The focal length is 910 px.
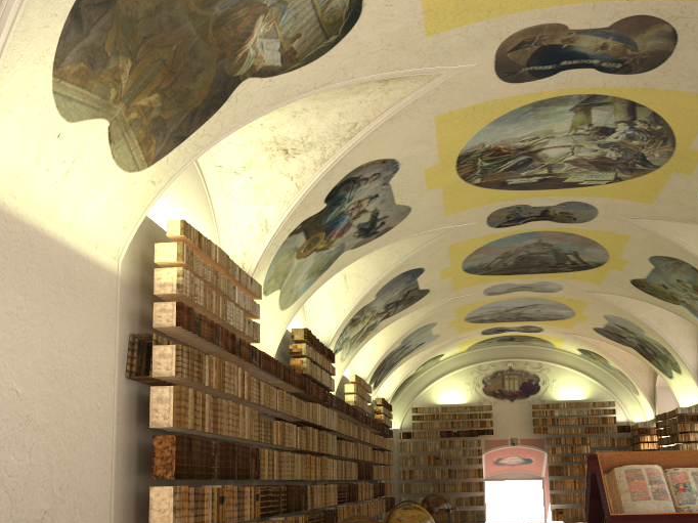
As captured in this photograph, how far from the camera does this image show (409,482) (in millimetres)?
38178

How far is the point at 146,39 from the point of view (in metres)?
8.46

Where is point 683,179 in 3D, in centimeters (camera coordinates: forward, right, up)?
(1678, 619, 151)

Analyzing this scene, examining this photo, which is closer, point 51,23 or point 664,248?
point 51,23

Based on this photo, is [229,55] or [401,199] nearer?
[229,55]

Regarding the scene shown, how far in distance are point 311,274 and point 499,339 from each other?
21.6 m

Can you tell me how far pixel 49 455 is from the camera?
8089mm

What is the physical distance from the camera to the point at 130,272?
416 inches

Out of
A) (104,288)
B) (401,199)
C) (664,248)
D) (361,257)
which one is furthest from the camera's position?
(664,248)

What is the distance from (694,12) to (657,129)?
3789 mm

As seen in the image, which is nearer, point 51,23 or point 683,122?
point 51,23

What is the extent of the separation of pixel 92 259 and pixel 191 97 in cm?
200

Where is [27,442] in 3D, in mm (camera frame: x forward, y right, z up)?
(7698, -2732, -1539)

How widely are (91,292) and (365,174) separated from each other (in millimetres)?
6652

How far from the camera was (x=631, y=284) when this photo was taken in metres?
24.8

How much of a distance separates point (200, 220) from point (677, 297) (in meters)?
15.2

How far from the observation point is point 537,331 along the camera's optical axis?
35378 mm

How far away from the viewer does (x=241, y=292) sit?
1312 cm

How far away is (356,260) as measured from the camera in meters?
18.9

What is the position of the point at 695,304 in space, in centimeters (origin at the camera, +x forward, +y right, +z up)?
(2352, 906, -112)

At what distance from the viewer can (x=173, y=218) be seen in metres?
12.3

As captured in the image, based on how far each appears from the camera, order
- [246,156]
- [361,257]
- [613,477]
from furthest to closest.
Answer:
[361,257], [246,156], [613,477]

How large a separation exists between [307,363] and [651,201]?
769 centimetres
